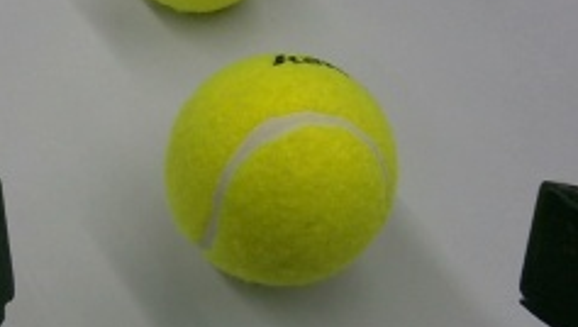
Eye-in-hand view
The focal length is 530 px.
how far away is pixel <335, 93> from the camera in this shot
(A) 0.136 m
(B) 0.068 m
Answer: A
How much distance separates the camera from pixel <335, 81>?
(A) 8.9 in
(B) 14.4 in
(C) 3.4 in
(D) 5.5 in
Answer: D
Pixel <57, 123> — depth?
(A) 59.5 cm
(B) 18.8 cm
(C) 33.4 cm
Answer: B
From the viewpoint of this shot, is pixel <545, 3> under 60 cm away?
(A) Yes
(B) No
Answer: A
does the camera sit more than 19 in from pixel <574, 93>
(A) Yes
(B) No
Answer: B
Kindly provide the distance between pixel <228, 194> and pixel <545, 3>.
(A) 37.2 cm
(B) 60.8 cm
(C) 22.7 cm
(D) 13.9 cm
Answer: C
